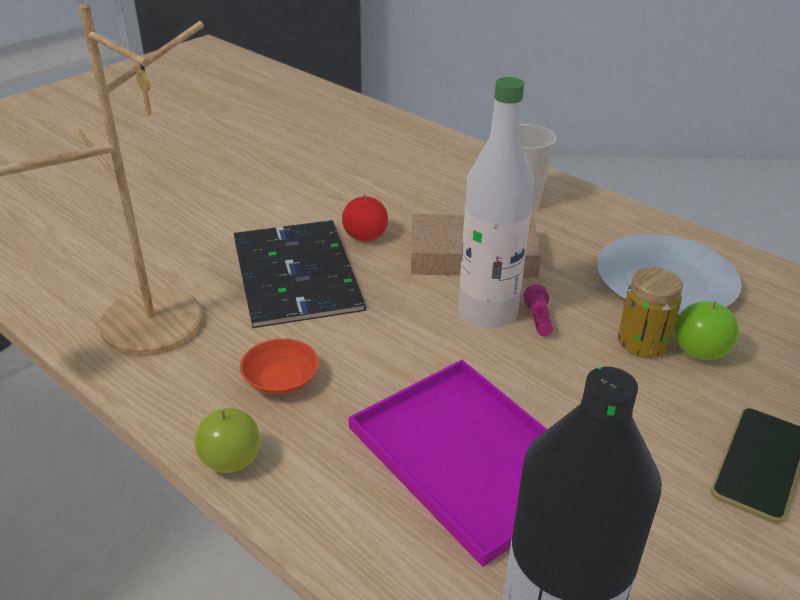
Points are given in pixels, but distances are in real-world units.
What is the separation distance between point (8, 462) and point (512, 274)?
1.603 meters

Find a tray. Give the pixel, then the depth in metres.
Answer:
(455, 452), 0.852 metres

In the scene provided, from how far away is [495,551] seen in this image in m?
0.747

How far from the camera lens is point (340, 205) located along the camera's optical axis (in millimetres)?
1251

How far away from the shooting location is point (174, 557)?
72.48 inches

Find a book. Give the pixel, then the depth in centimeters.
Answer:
[296,274], 109.0 centimeters

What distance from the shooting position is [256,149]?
1394 mm

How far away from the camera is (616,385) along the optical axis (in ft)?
1.590

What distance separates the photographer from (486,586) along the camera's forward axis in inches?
28.78

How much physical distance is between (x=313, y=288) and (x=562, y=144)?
2.514m

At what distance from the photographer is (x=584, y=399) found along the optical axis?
1.613 ft

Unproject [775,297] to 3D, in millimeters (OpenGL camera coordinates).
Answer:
(489, 3, -1078)

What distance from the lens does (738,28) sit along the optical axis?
10.126 feet

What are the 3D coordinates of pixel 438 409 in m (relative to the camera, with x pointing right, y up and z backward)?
(0.042, -0.119, -0.902)

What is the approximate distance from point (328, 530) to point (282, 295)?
0.364 m

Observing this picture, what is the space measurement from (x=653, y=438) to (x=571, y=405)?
0.093 m

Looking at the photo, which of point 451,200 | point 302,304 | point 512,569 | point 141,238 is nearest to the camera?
point 512,569

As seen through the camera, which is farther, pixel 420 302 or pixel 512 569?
pixel 420 302

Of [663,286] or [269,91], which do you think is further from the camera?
[269,91]
